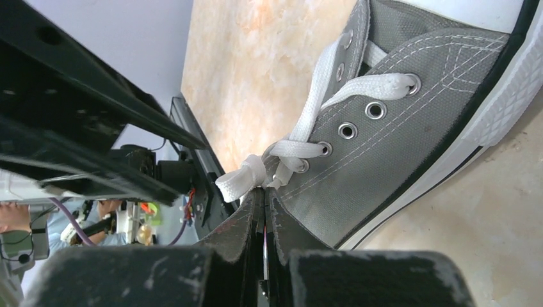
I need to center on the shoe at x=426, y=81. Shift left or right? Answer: Right, judging by the image.
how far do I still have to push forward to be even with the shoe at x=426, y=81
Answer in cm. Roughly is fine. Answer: 1 centimeter forward.
